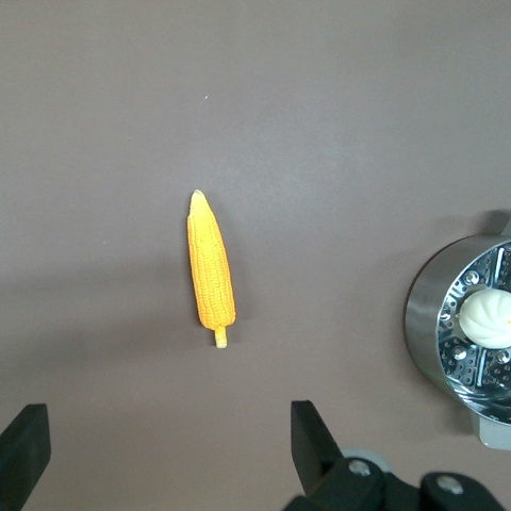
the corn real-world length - 207 mm
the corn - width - 46 mm
